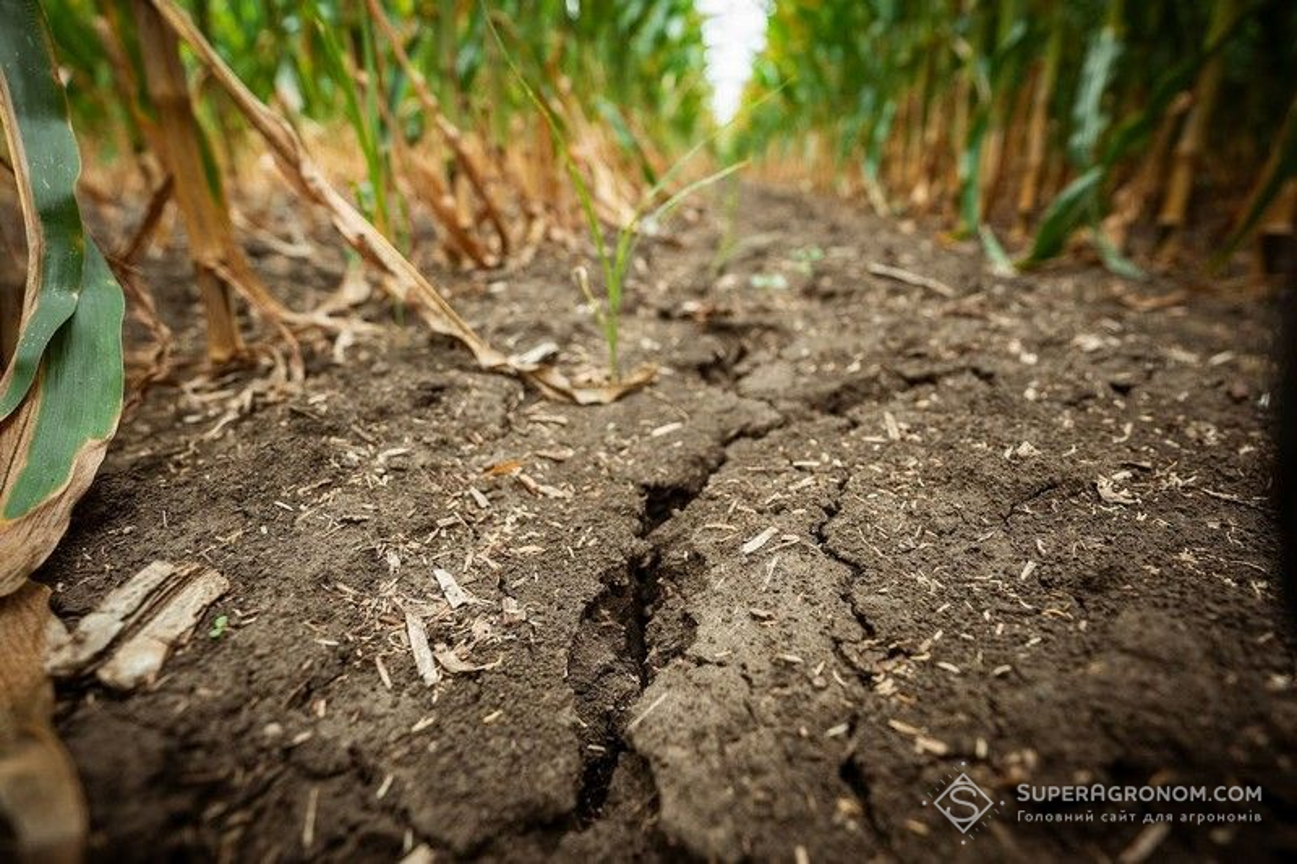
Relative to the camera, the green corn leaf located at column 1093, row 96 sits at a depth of 1.2m.
